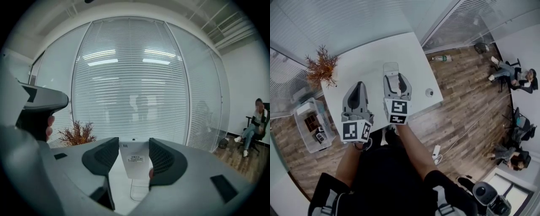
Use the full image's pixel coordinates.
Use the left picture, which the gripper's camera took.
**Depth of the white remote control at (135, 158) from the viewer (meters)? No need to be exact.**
~0.09 m

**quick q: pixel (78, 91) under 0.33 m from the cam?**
nope

